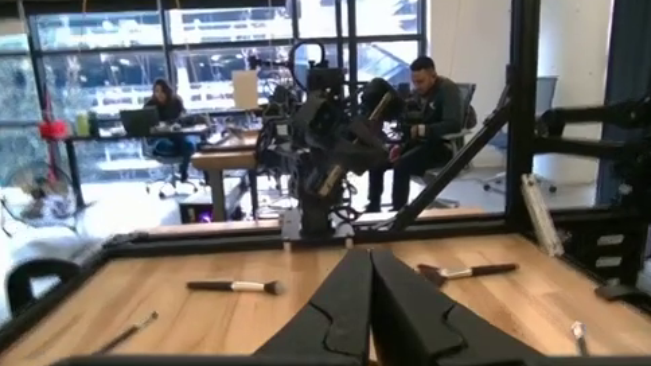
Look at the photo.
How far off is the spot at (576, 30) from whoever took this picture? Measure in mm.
3667 mm
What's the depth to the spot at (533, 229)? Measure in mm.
759 mm
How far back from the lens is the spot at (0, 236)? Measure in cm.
366.3 cm
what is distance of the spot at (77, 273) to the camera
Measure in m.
0.657 m
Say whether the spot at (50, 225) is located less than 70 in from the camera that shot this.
no
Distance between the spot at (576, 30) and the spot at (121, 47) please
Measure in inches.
165.6 in
